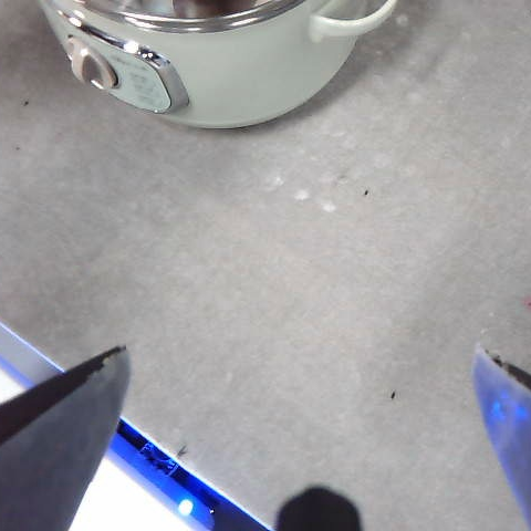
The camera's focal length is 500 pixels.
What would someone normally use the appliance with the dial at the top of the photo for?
It is normally used for heating and cooking food.

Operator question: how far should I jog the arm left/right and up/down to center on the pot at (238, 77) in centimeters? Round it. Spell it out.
Five centimetres to the left; seven centimetres up

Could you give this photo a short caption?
Gripper facing a pale electric pot

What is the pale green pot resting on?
A grey, speckled surface

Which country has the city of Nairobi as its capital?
Kenya

